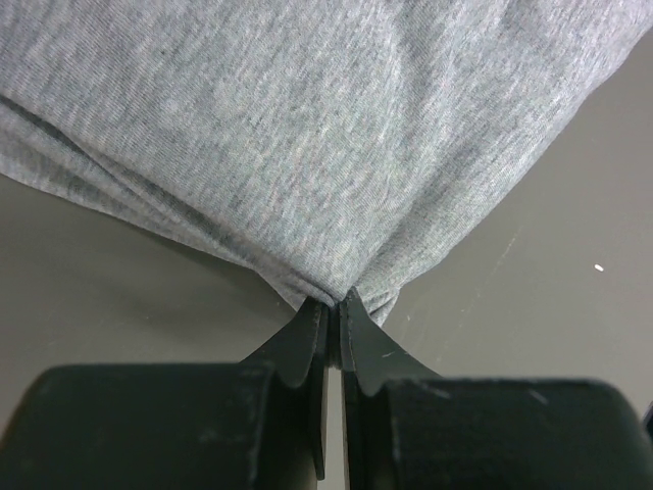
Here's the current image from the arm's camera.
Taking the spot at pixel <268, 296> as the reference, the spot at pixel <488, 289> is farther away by 4 cm.
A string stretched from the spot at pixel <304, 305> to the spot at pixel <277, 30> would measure 8 cm.
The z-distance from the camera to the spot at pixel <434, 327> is 18 cm.
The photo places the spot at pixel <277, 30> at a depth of 12 cm.
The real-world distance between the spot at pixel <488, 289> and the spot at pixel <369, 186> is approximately 10 cm.
